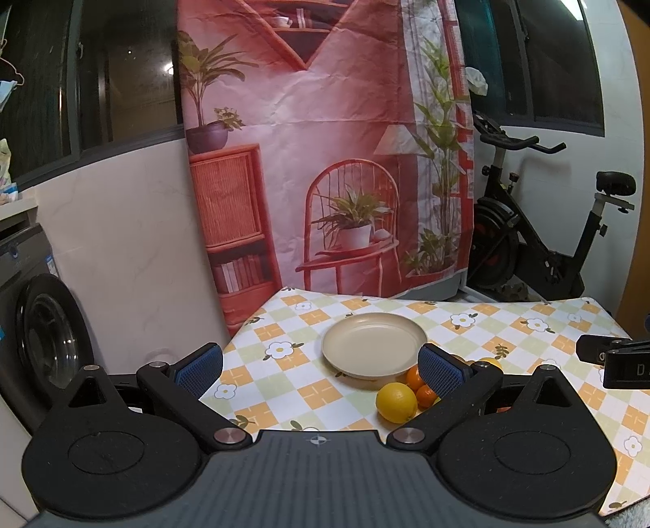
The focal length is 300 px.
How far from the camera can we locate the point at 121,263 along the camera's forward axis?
1045mm

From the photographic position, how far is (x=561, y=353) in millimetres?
441

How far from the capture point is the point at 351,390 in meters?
0.472

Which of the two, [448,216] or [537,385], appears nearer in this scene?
[537,385]

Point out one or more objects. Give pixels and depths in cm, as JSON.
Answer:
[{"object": "lemon", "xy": [396, 402], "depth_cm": 38.0}, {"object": "beige plate", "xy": [374, 345], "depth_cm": 56.5}, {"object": "table", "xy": [528, 325], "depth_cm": 54.8}]

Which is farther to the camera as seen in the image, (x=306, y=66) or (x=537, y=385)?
(x=306, y=66)

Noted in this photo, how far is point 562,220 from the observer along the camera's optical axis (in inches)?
47.92

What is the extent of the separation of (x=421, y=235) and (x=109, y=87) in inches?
63.11

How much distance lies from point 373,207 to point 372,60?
1.912 ft

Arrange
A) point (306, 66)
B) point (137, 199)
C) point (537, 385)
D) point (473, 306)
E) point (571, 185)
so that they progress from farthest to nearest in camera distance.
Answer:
point (571, 185) → point (137, 199) → point (306, 66) → point (473, 306) → point (537, 385)

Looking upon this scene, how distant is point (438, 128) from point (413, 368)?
1113 millimetres

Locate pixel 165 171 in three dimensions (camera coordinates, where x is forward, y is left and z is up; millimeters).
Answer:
(1014, 587, 395)

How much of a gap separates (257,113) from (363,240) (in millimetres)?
608

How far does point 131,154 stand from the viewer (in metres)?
0.934

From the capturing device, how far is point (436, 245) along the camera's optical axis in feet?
4.432

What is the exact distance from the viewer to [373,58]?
0.915 m

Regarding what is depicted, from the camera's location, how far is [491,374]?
8.5cm

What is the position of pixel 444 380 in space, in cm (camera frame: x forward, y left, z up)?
(10.7, -4.9, -4.2)
